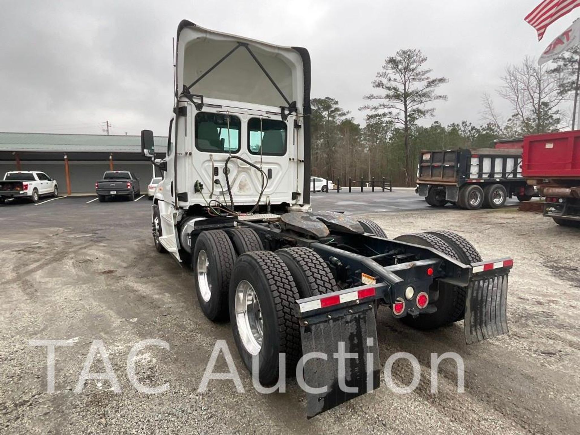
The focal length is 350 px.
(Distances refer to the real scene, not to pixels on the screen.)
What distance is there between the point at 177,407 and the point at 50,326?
7.15ft

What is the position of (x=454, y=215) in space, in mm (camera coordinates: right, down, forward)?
(6090, -84, 13039)

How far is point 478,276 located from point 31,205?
2223cm

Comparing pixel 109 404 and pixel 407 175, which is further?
pixel 407 175

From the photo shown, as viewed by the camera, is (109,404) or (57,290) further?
(57,290)

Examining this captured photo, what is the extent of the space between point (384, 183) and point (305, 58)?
2513 cm

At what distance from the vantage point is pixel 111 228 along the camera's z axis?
10.6 metres

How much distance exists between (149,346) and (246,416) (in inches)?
53.9

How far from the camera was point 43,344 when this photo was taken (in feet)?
10.7

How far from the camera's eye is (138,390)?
256 centimetres

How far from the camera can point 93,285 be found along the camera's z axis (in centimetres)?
510

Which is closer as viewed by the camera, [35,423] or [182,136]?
[35,423]

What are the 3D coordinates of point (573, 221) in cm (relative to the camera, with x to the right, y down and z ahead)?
(749, 10, 928)

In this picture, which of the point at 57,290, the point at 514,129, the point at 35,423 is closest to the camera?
the point at 35,423

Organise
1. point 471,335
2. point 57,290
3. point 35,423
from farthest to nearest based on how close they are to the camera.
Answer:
1. point 57,290
2. point 471,335
3. point 35,423

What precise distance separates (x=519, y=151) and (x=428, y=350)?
15.7 m

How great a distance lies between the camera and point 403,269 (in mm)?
2553

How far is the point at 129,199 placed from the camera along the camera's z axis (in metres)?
21.1

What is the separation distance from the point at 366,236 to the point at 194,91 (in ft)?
11.0

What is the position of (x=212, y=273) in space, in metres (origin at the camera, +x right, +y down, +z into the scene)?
(-0.81, 0.58, 3.68)

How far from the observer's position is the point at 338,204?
18.2m

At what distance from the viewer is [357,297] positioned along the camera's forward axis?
2.21 m

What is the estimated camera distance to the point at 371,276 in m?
2.55
